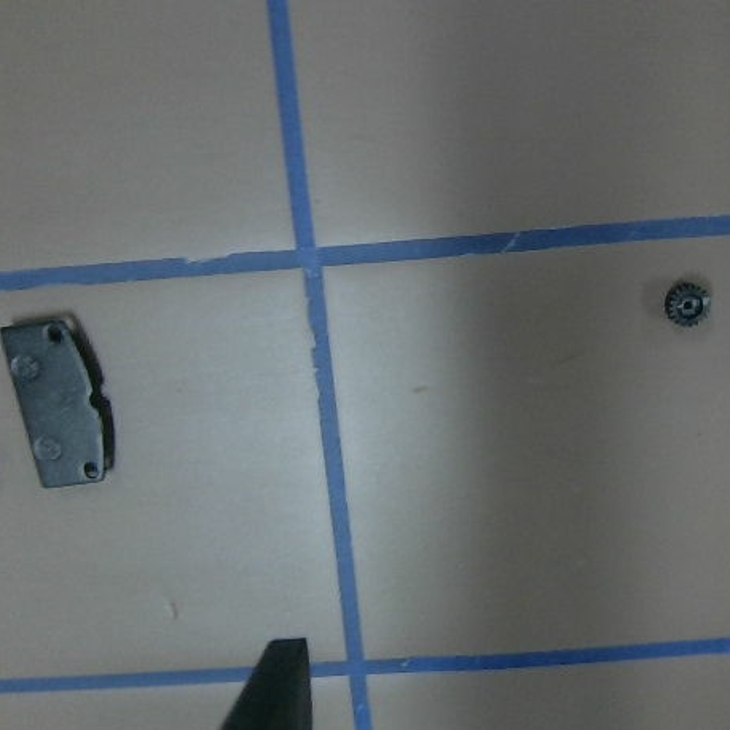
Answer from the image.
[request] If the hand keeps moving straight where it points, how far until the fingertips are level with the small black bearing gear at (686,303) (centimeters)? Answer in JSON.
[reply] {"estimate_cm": 22.3}
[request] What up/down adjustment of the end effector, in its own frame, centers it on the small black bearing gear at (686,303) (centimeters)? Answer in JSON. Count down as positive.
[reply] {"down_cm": -7.6}
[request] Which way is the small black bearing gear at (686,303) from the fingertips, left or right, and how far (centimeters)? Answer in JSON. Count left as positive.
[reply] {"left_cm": -9.6}
